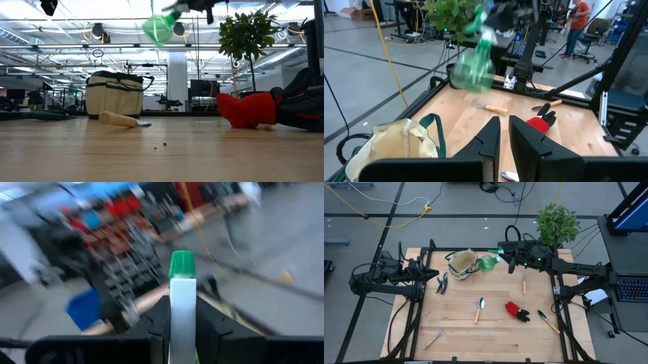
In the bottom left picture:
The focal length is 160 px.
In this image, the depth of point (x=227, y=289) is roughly 2.03 meters.
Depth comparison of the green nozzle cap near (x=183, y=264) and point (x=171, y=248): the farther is point (x=171, y=248).
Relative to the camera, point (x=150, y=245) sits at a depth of 2.25 meters.
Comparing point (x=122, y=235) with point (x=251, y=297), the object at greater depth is point (x=122, y=235).
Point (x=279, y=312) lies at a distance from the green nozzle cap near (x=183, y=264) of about 1.78 meters.
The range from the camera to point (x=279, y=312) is 1.48 meters.
